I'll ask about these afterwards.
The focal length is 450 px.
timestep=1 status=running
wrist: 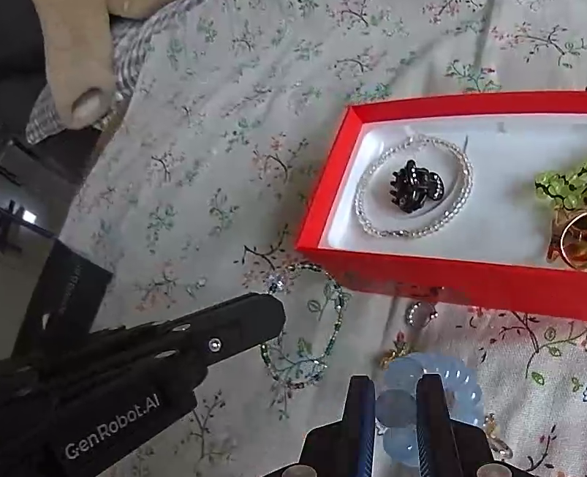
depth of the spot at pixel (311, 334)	27 cm.
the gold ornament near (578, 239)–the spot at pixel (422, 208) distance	8 cm.
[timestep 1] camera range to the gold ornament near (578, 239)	15 cm.
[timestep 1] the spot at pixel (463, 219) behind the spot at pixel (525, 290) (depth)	3 cm.
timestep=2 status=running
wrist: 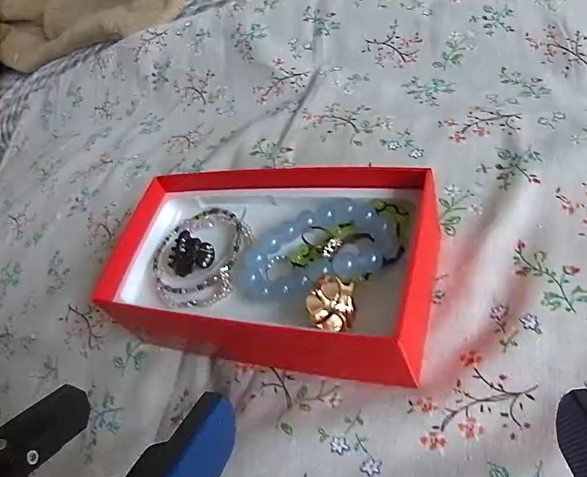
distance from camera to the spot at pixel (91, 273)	34 cm.
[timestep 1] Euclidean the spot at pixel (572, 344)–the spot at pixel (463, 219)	8 cm.
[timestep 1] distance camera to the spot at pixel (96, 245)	49 cm.
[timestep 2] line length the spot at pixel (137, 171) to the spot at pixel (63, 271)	11 cm.
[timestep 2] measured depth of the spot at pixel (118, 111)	54 cm.
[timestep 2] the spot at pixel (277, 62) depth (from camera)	43 cm.
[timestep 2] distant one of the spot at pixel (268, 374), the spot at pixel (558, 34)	The spot at pixel (558, 34).
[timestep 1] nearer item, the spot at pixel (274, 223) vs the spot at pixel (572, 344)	The spot at pixel (572, 344).
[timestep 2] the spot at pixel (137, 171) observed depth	41 cm.
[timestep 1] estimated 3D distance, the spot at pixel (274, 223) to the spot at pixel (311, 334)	9 cm.
